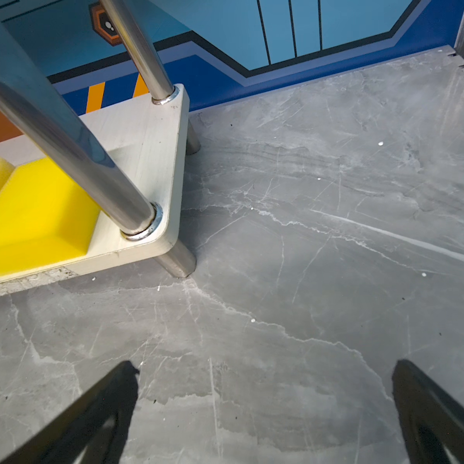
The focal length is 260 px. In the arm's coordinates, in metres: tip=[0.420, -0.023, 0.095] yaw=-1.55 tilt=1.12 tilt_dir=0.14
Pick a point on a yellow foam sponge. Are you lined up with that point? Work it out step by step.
Yellow foam sponge: at (36, 226)
Going straight down, the gripper lands at: (292, 397)
Offset right in the image ≈ -0.143 m
Offset up in the image ≈ 0.082 m
Image right, in the arm's axes = (cos(yaw), sin(yaw)) = (cos(-1.55), sin(-1.55)) = (0.021, -1.000)
Image up, in the arm's axes = (-sin(yaw), cos(yaw)) = (1.000, 0.021)
Move = offset right × image right + offset up × image up = -0.143 × (0.021, -1.000) + 0.082 × (1.000, 0.021) = (0.079, 0.145) m
Goal = tip + move = (0.420, -0.023) + (0.079, 0.145) = (0.499, 0.122) m
Distance to move = √(0.079² + 0.145²) = 0.165 m
Lined up (within 0.02 m)? 0.165 ≥ 0.02, so no
